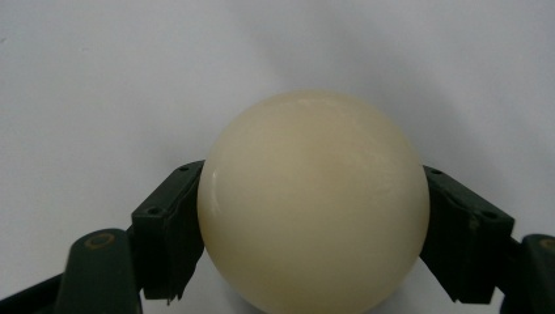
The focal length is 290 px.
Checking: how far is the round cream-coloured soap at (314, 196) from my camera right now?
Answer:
7 cm.
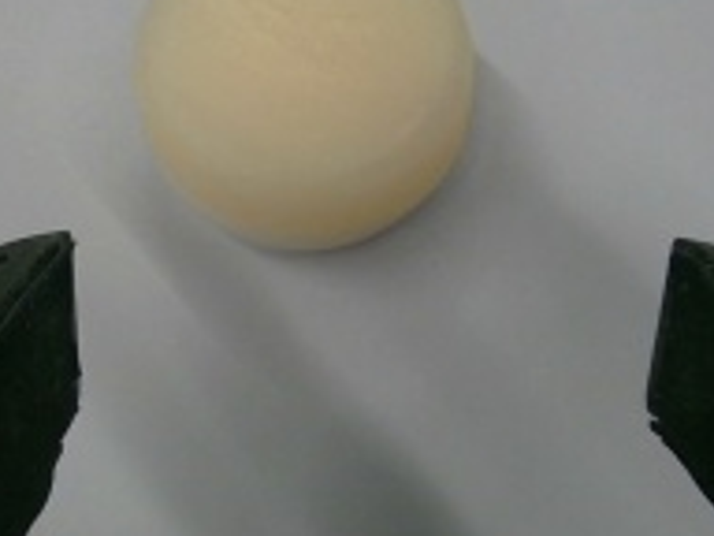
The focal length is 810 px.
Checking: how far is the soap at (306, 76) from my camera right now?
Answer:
15 cm.
